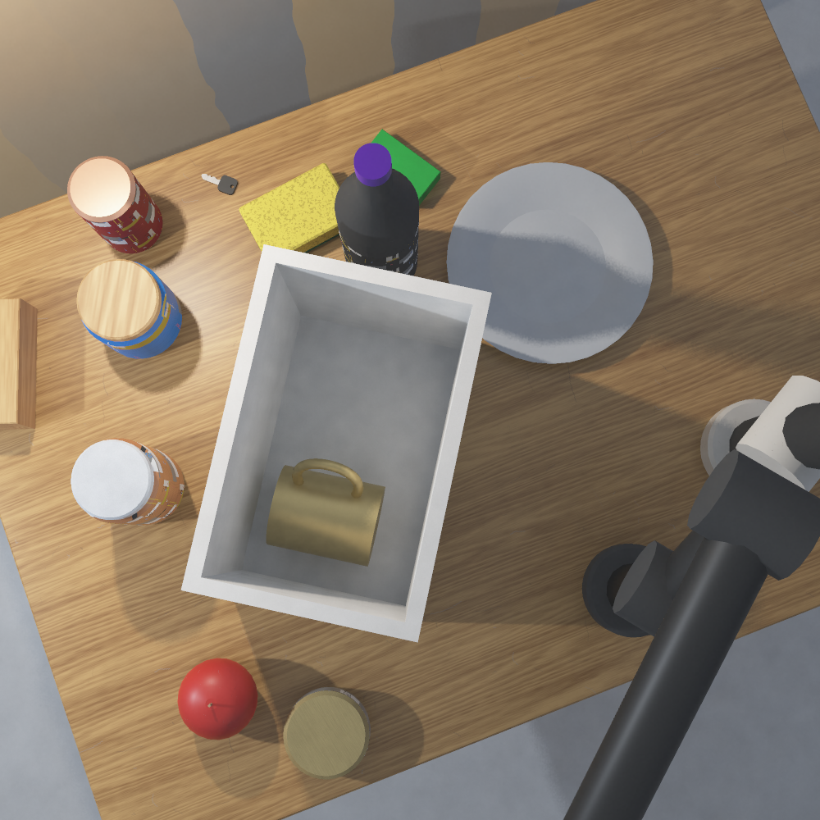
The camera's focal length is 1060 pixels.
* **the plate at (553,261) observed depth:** 1133mm
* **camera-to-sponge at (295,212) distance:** 1106mm
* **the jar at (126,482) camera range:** 972mm
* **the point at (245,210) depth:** 1106mm
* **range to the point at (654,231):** 1141mm
